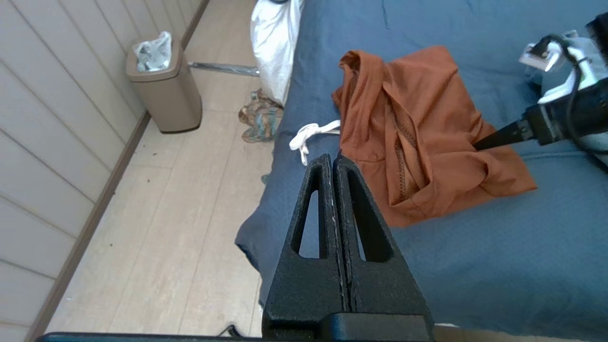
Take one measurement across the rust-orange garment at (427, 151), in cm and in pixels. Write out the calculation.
Physical size: about 27.2 cm
Opposite edges: (362, 51), (465, 208)
Size in the image = sqrt((465 - 362)^2 + (208 - 51)^2) = 188 px
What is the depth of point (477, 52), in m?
0.62
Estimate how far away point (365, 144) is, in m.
0.42
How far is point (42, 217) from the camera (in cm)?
88.9
